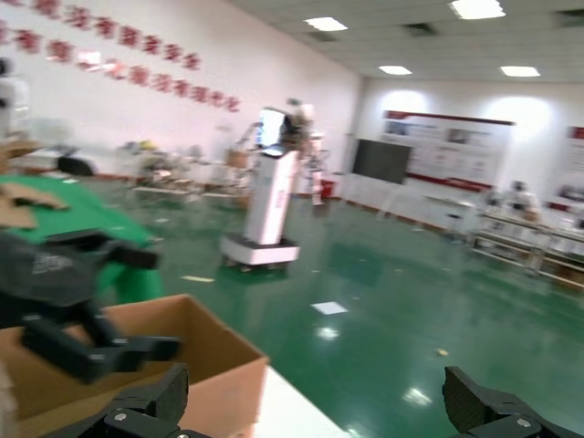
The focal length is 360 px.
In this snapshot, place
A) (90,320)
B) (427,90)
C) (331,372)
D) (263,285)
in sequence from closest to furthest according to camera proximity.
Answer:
(90,320)
(331,372)
(263,285)
(427,90)

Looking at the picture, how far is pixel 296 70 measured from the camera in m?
7.144

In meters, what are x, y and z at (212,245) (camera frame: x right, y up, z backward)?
(-0.876, -0.263, -3.836)

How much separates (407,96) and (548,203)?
3.327m

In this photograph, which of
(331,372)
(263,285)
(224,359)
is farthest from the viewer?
(263,285)

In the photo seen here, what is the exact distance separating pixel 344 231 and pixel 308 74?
3.649 metres

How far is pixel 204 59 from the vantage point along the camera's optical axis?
6021 mm

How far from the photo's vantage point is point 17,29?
459.4 cm

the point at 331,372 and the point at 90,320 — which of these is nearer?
the point at 90,320

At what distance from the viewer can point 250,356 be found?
0.559m

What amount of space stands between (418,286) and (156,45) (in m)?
5.200

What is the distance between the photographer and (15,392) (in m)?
0.515

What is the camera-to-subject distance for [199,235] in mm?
4082

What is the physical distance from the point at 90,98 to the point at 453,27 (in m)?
5.433

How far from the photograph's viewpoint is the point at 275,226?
11.052 feet

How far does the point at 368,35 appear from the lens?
19.960 ft

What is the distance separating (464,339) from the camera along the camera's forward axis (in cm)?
282.9

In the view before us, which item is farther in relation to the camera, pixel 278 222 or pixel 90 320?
pixel 278 222

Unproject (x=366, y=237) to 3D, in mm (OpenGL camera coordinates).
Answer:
(1114, -251, -5516)

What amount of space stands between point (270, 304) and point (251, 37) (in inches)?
212.64

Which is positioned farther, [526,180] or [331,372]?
[526,180]

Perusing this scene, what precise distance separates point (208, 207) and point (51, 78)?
9.108 feet

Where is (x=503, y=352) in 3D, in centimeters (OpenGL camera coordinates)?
(161.4, -101.3, -273.0)
